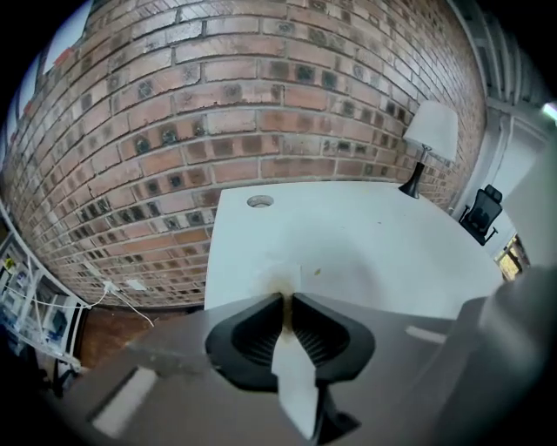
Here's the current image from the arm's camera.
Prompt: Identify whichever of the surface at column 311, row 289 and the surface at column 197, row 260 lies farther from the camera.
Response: surface at column 197, row 260

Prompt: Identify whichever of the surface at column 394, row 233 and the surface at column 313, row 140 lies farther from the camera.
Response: surface at column 313, row 140

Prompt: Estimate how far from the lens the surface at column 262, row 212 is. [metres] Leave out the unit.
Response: 0.252

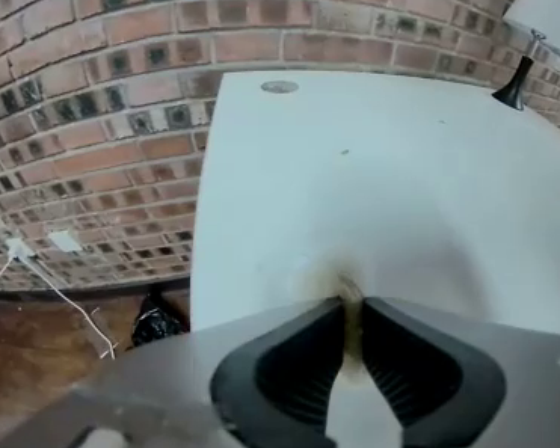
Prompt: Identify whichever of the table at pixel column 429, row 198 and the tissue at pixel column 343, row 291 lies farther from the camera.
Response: table

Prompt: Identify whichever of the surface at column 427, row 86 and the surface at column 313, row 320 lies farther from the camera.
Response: surface at column 427, row 86

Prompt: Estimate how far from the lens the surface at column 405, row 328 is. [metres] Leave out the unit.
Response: 0.074

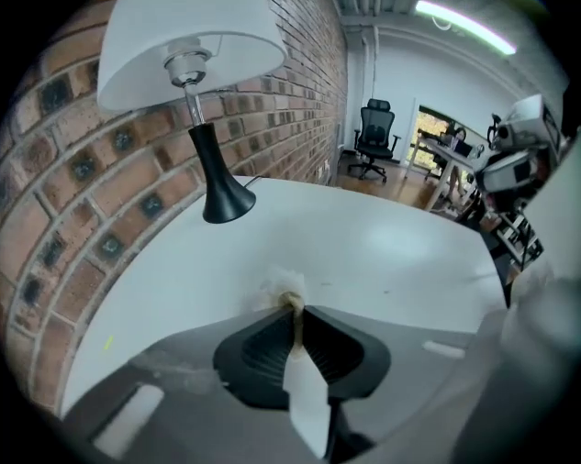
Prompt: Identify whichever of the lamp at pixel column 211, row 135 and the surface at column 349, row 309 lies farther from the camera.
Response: lamp at pixel column 211, row 135

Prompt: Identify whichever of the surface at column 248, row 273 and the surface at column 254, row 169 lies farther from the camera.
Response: surface at column 254, row 169

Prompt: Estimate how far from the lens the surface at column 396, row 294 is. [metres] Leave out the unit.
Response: 0.112

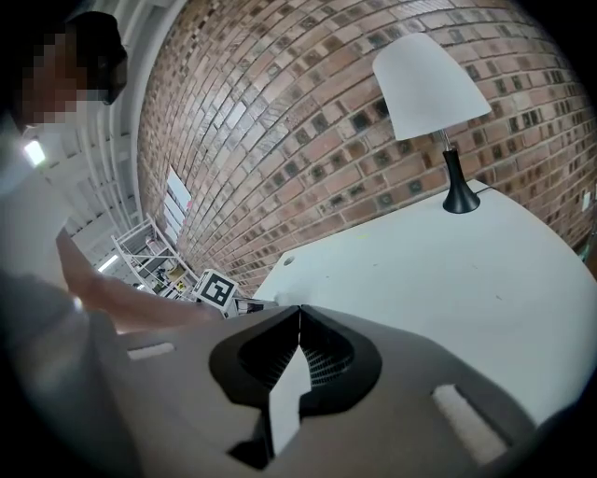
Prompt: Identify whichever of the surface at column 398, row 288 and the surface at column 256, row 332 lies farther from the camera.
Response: surface at column 398, row 288

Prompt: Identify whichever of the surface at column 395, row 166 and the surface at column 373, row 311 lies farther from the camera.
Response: surface at column 395, row 166

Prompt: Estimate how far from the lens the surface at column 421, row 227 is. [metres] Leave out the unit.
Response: 0.273

